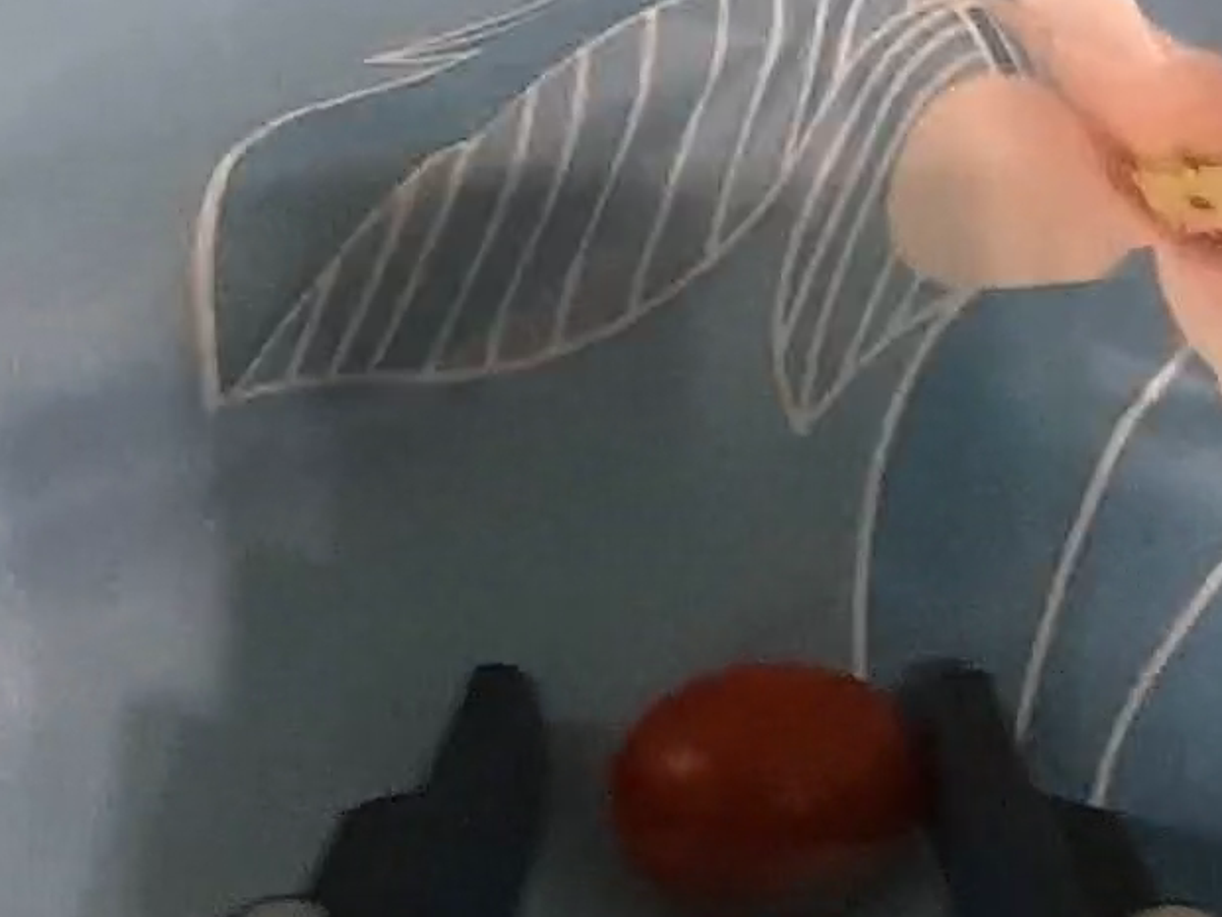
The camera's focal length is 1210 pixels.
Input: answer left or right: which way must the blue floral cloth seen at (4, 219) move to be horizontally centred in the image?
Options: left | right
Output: right
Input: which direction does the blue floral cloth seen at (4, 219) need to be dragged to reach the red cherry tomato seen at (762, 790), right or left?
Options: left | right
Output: right
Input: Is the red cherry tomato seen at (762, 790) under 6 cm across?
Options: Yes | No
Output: Yes
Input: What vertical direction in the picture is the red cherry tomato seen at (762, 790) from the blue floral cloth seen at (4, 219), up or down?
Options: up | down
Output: down
